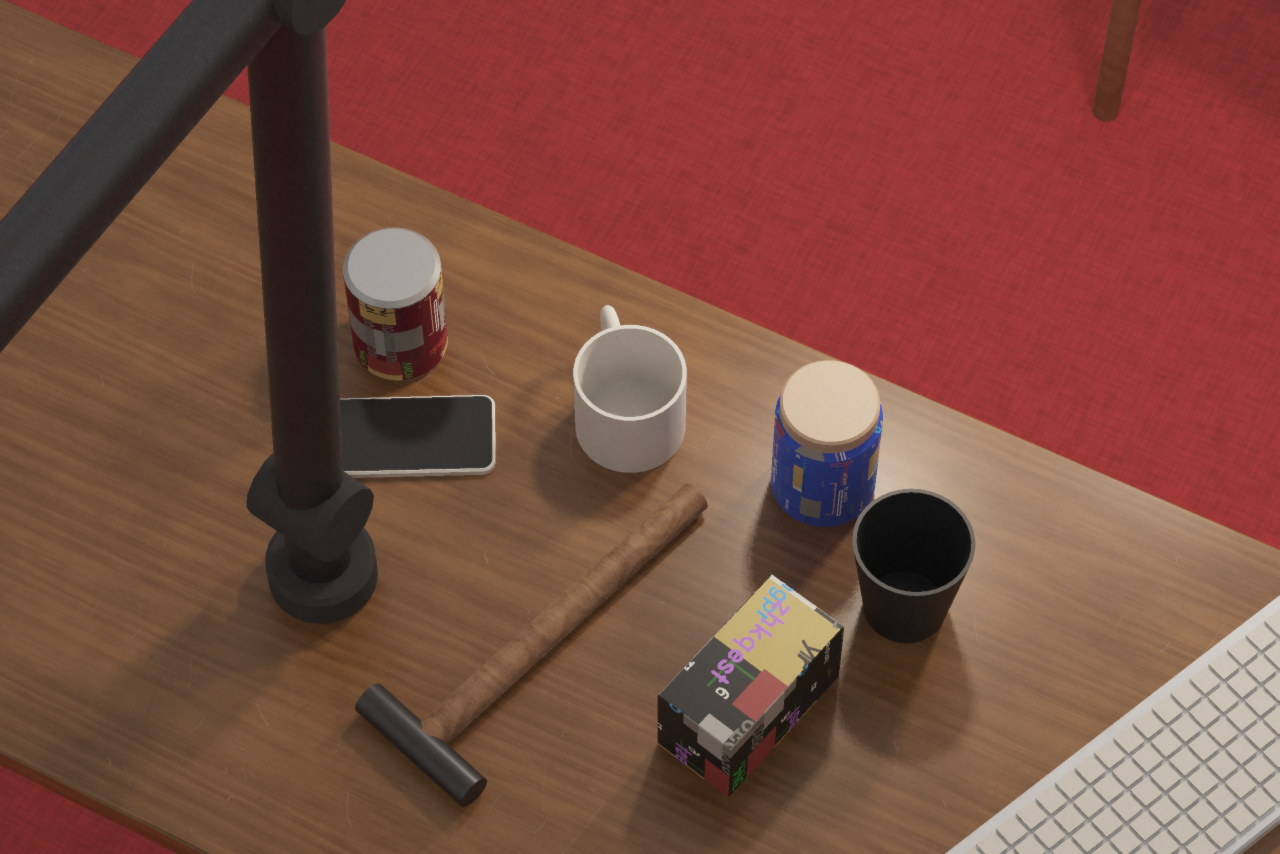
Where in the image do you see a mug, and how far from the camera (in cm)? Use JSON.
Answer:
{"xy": [629, 396], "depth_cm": 253.7}

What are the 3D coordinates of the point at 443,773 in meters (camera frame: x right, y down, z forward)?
(-0.141, 0.248, 2.348)

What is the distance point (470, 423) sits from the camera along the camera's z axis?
8.266ft

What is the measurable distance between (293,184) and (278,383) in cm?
21.8

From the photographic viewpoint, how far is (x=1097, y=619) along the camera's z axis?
8.001 ft

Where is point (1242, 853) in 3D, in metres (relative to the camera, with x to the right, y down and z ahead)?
(0.429, 0.304, 2.338)

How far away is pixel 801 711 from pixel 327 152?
1.974ft

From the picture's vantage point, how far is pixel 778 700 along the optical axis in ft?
7.614

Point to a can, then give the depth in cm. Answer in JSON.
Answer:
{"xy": [396, 303], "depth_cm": 245.7}

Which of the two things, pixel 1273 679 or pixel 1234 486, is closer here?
pixel 1273 679

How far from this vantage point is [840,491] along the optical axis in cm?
243.1

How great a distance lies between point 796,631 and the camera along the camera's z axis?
2.345m

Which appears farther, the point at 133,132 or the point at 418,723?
the point at 418,723

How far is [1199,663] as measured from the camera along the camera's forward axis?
2404 mm

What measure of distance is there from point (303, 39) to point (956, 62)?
1660mm

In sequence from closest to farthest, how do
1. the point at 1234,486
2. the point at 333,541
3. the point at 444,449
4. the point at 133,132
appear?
1. the point at 133,132
2. the point at 333,541
3. the point at 444,449
4. the point at 1234,486

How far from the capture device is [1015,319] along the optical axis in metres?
3.324

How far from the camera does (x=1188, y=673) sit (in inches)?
94.47

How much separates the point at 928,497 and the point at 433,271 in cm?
41.1
